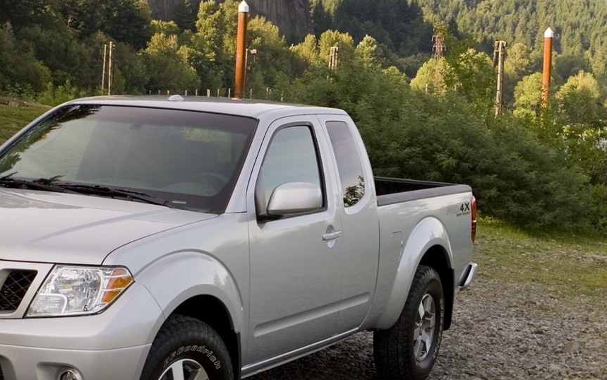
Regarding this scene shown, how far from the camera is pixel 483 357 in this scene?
29.0 ft

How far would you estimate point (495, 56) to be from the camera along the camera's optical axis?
3997 centimetres

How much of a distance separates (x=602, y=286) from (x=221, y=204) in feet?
29.5

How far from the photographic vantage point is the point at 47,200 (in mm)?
5555

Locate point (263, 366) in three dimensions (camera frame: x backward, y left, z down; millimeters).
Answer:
(-5916, 202, 907)

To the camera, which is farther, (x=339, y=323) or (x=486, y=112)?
(x=486, y=112)

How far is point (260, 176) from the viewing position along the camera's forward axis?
592 centimetres

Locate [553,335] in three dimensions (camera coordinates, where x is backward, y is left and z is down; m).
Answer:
(-9.95, -2.21, 1.28)

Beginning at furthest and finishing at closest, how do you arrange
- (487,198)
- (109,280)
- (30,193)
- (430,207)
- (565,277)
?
(487,198) > (565,277) > (430,207) > (30,193) > (109,280)

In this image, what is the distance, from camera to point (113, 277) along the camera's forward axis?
15.9ft

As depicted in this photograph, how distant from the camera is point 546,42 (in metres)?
30.7

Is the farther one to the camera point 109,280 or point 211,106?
point 211,106

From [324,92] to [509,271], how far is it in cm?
847

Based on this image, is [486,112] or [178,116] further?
[486,112]

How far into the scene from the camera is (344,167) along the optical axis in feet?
22.2

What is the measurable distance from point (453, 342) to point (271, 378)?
2166 mm

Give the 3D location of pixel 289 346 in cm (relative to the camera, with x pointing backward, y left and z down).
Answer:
(-609, 7, 83)

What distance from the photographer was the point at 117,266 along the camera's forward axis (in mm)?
4854

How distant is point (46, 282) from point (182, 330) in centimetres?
67

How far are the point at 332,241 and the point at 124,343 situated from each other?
6.04ft

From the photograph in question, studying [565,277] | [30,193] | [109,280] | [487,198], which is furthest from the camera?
[487,198]

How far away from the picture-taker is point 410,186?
27.2 feet

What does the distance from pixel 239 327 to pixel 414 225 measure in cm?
213
